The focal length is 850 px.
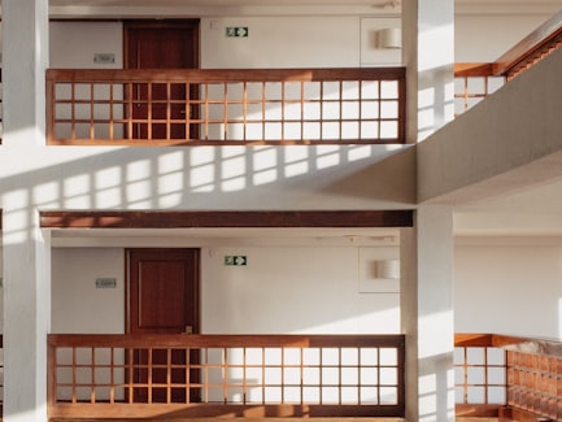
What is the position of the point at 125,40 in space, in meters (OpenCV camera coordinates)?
(-1.61, -1.73, 8.85)

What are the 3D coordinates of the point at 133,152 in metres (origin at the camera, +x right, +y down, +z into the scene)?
(-1.16, -0.45, 6.65)

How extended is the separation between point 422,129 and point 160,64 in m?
3.26

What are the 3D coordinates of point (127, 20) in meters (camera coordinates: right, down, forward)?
(-1.58, -1.93, 8.84)

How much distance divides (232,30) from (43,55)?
8.08ft

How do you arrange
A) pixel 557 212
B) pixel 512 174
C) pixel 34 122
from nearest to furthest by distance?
pixel 512 174 → pixel 34 122 → pixel 557 212

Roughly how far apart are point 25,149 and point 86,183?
0.53 metres

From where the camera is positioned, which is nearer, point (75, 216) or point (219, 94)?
point (75, 216)

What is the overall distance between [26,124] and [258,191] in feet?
6.17

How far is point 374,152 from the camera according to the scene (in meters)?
6.86

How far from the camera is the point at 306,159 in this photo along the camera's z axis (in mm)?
6814

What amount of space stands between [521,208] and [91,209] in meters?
3.58

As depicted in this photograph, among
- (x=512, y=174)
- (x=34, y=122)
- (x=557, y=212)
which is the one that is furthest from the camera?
(x=557, y=212)

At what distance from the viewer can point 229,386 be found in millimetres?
8608

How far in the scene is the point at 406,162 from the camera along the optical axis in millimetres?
6859

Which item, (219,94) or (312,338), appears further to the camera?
(219,94)

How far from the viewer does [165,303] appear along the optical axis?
29.5ft

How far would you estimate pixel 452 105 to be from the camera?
22.4 feet

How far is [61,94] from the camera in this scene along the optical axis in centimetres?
847

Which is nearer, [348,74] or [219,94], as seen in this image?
[348,74]

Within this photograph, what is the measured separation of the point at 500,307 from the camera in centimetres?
972

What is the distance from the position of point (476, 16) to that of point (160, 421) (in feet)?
17.1

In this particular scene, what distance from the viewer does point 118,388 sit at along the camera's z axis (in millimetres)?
8309
